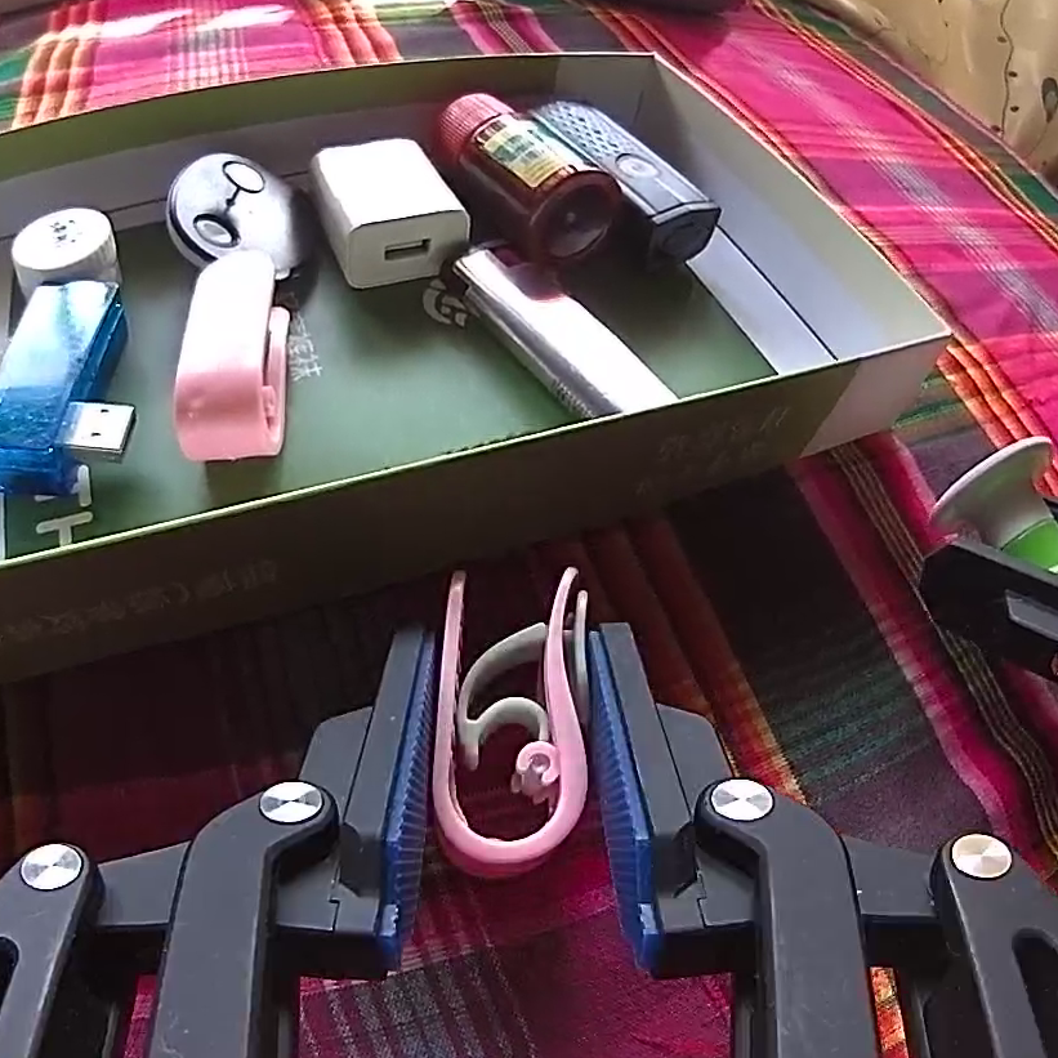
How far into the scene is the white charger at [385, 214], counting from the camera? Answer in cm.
about 18 cm
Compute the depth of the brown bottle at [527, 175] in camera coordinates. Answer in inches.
about 7 in
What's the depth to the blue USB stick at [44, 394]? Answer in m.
about 0.14 m
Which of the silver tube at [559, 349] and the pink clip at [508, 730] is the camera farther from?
the silver tube
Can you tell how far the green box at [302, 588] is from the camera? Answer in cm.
about 13 cm
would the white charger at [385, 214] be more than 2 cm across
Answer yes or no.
yes
